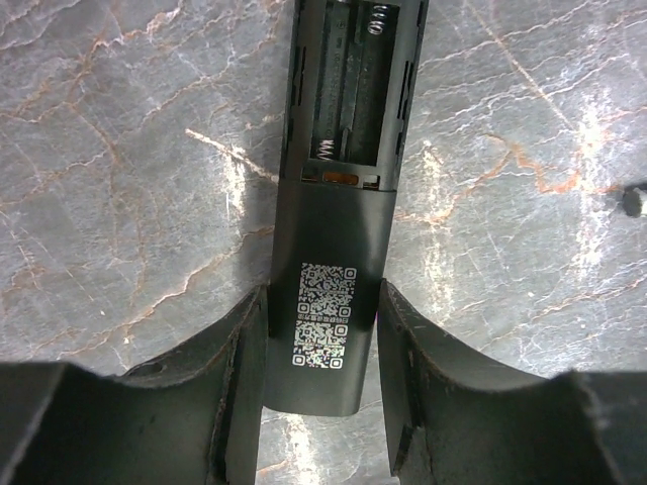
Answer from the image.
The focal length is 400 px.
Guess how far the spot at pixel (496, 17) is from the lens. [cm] 12.6 centimeters or so.
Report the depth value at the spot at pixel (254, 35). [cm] 12.5 centimeters or so.
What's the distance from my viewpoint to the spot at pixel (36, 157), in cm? Around 13.4 centimeters.
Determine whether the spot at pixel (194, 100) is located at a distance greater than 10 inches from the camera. No
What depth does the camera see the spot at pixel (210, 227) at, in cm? Looks like 14.4 centimeters.
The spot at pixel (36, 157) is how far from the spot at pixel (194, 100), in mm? Estimated: 58 millimeters.
